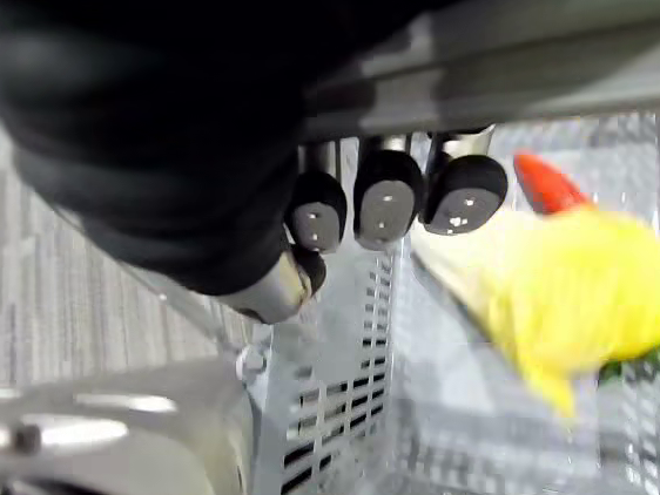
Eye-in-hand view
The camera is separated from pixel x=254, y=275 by 79 mm.
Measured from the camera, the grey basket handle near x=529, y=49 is 56 mm away.
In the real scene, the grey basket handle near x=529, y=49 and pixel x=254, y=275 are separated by 63 mm, point to point.
